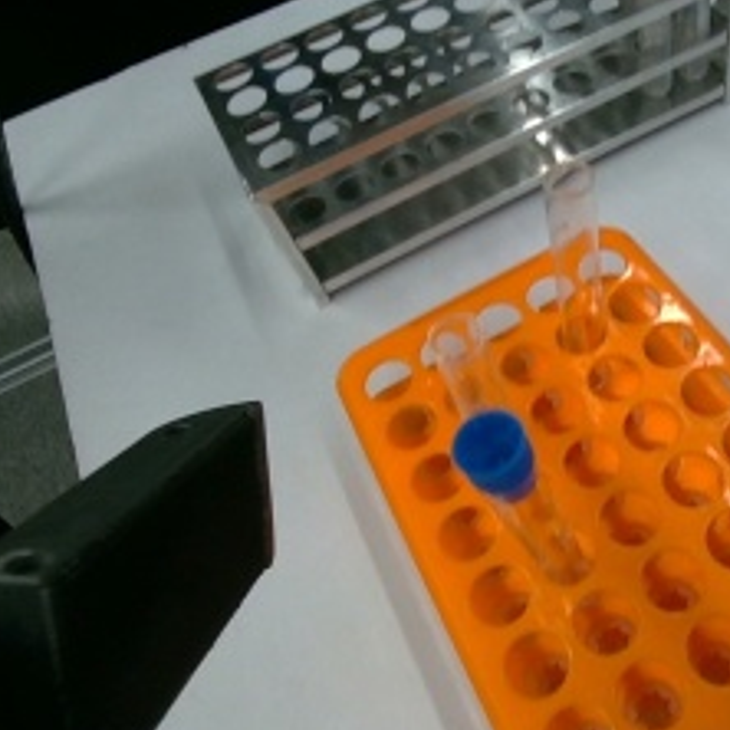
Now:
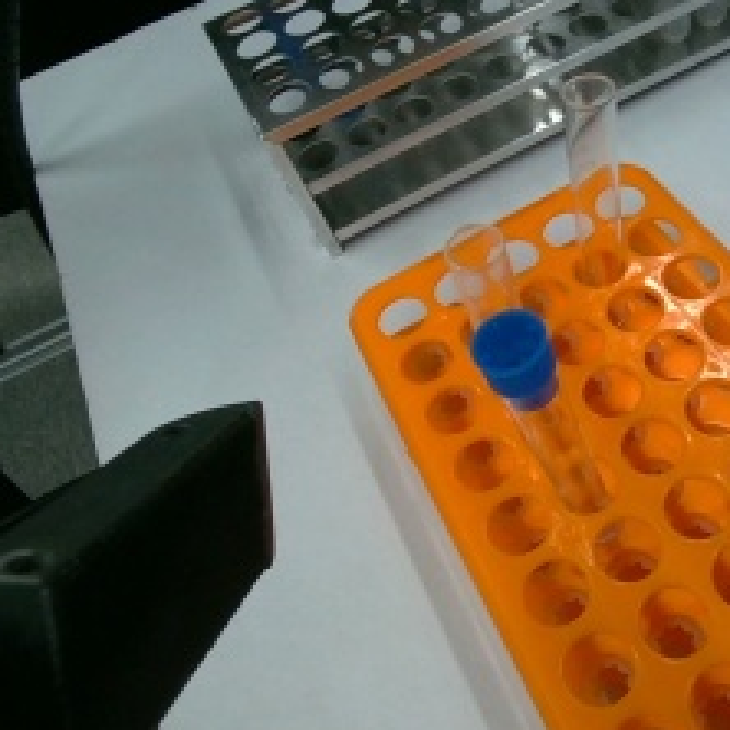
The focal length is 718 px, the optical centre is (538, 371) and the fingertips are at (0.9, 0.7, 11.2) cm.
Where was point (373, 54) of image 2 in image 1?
[361, 110]
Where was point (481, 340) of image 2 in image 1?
[463, 438]
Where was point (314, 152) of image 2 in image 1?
[302, 207]
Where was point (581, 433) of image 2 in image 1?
[561, 507]
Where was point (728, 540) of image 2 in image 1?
[704, 610]
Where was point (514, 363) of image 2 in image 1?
[494, 465]
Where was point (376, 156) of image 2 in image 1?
[365, 210]
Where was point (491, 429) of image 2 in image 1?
[474, 499]
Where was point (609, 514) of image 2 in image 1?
[589, 582]
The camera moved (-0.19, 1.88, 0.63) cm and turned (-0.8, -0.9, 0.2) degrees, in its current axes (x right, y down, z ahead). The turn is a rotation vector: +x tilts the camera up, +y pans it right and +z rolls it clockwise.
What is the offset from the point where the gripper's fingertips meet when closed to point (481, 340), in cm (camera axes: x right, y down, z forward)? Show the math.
Same point in image 1: (463, 438)
Lens distortion: small
Corrected for the turn = (463, 438) rotated by (0.8, 0.9, -0.2) degrees = (475, 428)
Disparity in y = 428 - 340 = 88 px
Pixels from centre = 428 - 371 = 57 px
Depth = (focal length · move down - pixels from centre · move ahead) / disparity = (718 · 1.88 - 57 · 0.63) / 88 = (1349.84 - 35.91) / 88 = 1313.93 / 88 = 14.9 cm
Right of the camera = (x - centre x) · depth / focal length = (481 - 538) · 14.9 / 718 = -1.2 cm
Down from the camera = (y - centre y) · depth / focal length = (340 - 371) · 14.9 / 718 = -0.6 cm
Offset = (right, down, depth) - fingertips = (-1.2, -0.6, 14.9) - (0.9, 0.7, 11.2) = (-2.1, -1.3, 3.7) cm
If I closed now, would that point be between the fingertips? no
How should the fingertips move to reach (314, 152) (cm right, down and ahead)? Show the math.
Same point in image 1: (302, 207)
Lens distortion: small
Corrected for the turn = (302, 207) rotated by (0.8, 0.9, -0.2) degrees = (313, 198)
Disparity in y = 198 - 152 = 46 px
Pixels from centre = 198 - 371 = -173 px
Depth = (focal length · move down - pixels from centre · move ahead) / disparity = (718 · 1.88 - (-173) · 0.63) / 46 = (1349.84 - (-108.99)) / 46 = 1458.83 / 46 = 31.7 cm
Right of the camera = (x - centre x) · depth / focal length = (314 - 538) · 31.7 / 718 = -9.9 cm
Down from the camera = (y - centre y) · depth / focal length = (152 - 371) · 31.7 / 718 = -9.7 cm
Offset = (right, down, depth) - fingertips = (-9.9, -9.7, 31.7) - (0.9, 0.7, 11.2) = (-10.8, -10.4, 20.5) cm
If I closed now, would that point be between the fingertips? no
